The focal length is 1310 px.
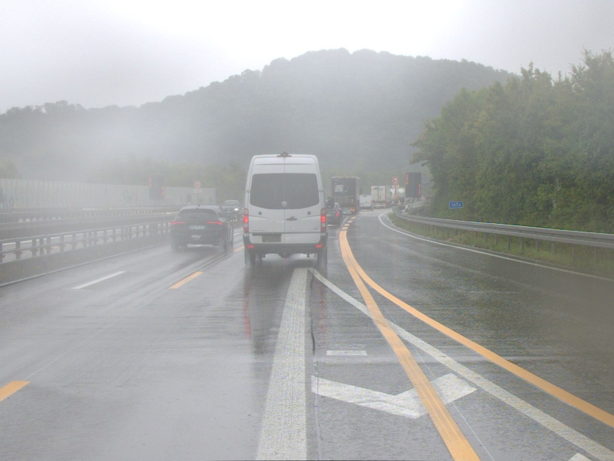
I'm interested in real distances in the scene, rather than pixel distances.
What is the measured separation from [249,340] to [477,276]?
2298 centimetres

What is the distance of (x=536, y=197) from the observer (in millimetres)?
55634

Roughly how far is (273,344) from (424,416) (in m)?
20.5

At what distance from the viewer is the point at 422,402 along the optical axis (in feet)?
33.0

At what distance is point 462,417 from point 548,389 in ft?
5.18

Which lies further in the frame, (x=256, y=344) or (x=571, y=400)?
(x=256, y=344)

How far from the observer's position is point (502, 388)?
10.7 metres

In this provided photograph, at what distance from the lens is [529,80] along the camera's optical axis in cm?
5856

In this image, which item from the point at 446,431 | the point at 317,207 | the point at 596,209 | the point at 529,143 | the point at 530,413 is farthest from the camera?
the point at 529,143

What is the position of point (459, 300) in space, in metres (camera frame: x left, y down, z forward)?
(-5.94, 2.73, 51.21)

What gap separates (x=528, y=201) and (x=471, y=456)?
4849 centimetres

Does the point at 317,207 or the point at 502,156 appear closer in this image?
the point at 317,207

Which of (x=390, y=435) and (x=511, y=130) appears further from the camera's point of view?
(x=511, y=130)

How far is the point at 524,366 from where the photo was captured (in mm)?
12194

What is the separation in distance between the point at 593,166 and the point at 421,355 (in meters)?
33.2

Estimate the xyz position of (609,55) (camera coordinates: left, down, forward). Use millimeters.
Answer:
(-10647, -6094, 46156)

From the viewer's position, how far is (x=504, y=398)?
10.3 meters

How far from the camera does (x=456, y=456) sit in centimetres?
811

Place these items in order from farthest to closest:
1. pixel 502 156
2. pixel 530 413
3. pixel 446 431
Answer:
pixel 502 156 → pixel 530 413 → pixel 446 431

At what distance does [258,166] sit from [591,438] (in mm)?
21890

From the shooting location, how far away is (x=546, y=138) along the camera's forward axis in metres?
53.6

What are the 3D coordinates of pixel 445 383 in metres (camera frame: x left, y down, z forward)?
(-1.19, 1.30, 11.25)

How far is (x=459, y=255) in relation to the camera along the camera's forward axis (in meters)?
51.2
